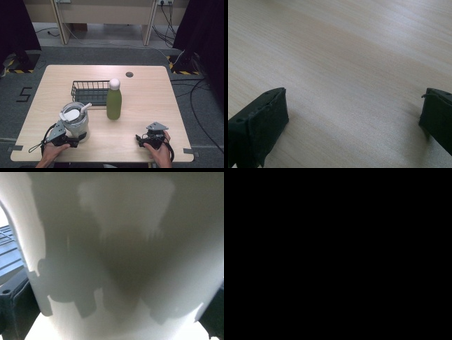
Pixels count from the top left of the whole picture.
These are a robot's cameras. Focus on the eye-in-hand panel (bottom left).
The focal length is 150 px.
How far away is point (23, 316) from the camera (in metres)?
0.065

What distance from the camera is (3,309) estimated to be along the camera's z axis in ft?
0.192

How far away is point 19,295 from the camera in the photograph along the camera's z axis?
0.062 m

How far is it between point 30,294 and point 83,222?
0.163 feet

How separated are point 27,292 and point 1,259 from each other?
7.08 inches

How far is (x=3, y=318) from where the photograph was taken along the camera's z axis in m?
0.059

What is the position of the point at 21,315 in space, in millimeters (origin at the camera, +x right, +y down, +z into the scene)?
(-40, 27, 64)

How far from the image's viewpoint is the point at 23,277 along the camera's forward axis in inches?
2.77

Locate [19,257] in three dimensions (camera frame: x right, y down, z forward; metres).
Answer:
(-0.136, 0.002, 0.214)

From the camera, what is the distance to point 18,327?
0.204 feet

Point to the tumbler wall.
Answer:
[133, 242]

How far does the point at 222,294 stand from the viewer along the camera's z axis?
0.223ft

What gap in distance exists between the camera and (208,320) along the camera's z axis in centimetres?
7.5
